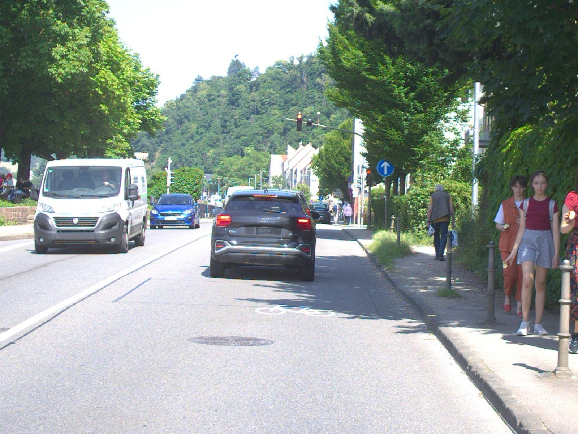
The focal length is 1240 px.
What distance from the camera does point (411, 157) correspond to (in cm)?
3793

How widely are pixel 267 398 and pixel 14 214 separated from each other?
3437 centimetres

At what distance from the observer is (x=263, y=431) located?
25.2ft

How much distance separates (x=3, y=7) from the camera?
165ft

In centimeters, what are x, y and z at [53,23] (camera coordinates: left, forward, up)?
(905, 4745, 737)

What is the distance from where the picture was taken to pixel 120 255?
25.2m

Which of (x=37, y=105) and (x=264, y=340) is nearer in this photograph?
(x=264, y=340)

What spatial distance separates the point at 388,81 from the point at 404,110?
1.06 metres

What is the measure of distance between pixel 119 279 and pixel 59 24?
30.3 m

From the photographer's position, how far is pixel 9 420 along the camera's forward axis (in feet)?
25.7

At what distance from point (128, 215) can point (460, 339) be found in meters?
16.3

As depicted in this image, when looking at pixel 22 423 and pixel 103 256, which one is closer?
pixel 22 423

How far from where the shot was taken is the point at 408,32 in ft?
65.9

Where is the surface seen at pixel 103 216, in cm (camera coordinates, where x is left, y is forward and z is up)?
(412, 2743, 2)

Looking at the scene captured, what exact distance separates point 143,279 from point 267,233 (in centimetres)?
225

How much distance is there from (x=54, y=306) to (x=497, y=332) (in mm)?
5318

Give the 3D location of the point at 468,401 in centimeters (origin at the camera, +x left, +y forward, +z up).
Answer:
(-132, 910, -134)

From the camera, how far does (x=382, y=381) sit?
9.82 meters

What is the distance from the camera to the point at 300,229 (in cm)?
2025

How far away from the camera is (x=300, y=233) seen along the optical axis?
2023 cm

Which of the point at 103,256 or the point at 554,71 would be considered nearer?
the point at 554,71

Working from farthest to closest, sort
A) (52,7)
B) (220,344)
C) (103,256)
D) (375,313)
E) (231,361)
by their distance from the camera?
(52,7)
(103,256)
(375,313)
(220,344)
(231,361)

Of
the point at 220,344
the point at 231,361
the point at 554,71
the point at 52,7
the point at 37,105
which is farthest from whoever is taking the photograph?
the point at 37,105
